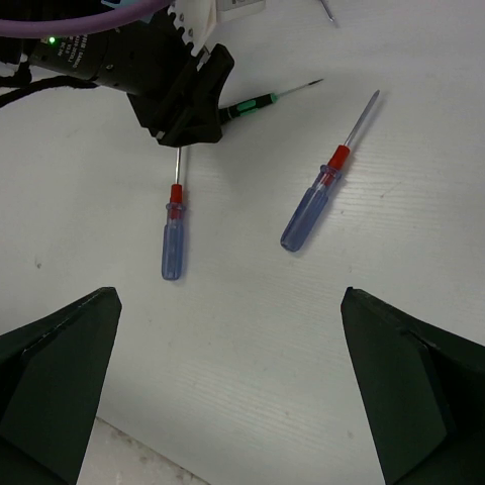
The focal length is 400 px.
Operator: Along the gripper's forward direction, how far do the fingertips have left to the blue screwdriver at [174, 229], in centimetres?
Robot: 20.1 cm
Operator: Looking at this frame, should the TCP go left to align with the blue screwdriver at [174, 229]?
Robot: Yes
